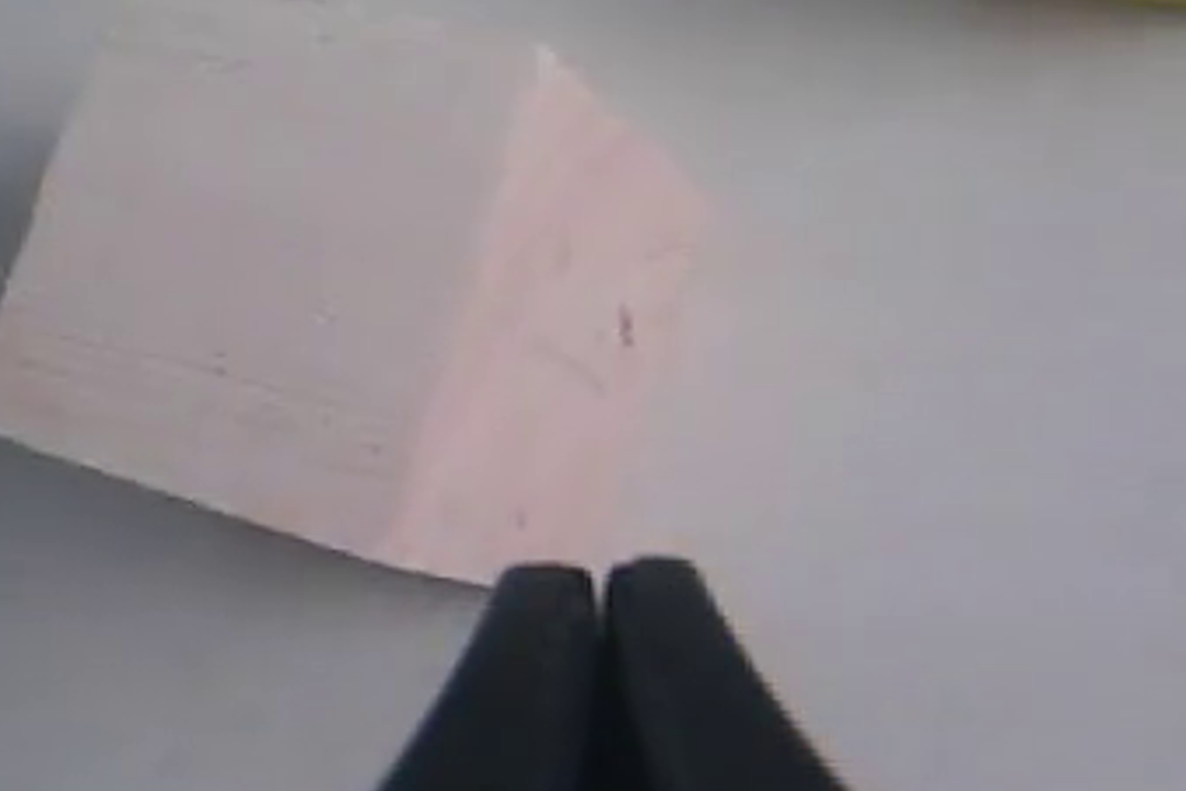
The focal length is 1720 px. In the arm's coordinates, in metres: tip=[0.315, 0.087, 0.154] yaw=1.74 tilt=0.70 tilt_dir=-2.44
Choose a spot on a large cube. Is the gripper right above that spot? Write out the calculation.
Large cube: pixel (348, 281)
Spot straight below the gripper: (996, 662)
Offset right in the image ≈ -0.081 m
Offset up in the image ≈ 0.053 m
Image right, in the arm's axes = (cos(yaw), sin(yaw)) = (cos(1.74), sin(1.74)) = (-0.168, 0.986)
Image up, in the arm's axes = (-sin(yaw), cos(yaw)) = (-0.986, -0.168)
Move = offset right × image right + offset up × image up = -0.081 × (-0.168, 0.986) + 0.053 × (-0.986, -0.168) = (-0.039, -0.089) m
Goal = tip + move = (0.315, 0.087) + (-0.039, -0.089) = (0.276, -0.002) m
Distance to move = √((-0.039)² + (-0.089)²) = 0.097 m
Lined up (within 0.02 m)? 0.097 ≥ 0.02, so no
